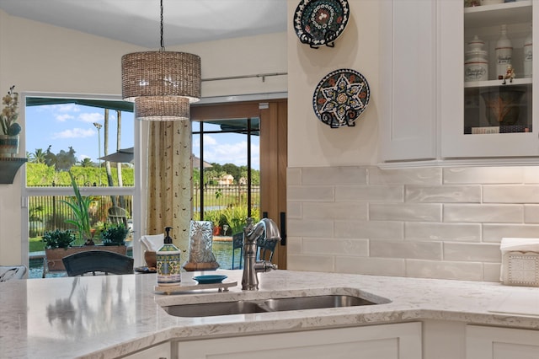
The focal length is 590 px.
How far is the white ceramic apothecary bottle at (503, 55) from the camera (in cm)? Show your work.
Edges: (502, 25), (502, 79)
Real size ≈ 20.6 cm
Size in the image = 79 - 25 = 54 px
Depth = focal length · real size / size in the image = 590 · 20.6 / 54 = 225.1 cm
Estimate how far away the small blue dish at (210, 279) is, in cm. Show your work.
Edges: (193, 279), (227, 278)
Real size ≈ 13.0 cm
Size in the image = √((227 - 193)² + (279 - 278)²) = 34 px
Depth = focal length · real size / size in the image = 590 · 13.0 / 34 = 225.6 cm
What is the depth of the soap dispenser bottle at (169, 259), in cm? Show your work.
Edges: (168, 226), (169, 284)
Real size ≈ 21.6 cm
Size in the image = √((169 - 168)² + (284 - 226)²) = 58 px
Depth = focal length · real size / size in the image = 590 · 21.6 / 58 = 219.7 cm
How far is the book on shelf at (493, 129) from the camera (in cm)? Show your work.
Edges: (464, 131), (531, 128)
Real size ≈ 25.2 cm
Size in the image = √((531 - 464)² + (131 - 128)²) = 67 px
Depth = focal length · real size / size in the image = 590 · 25.2 / 67 = 221.9 cm
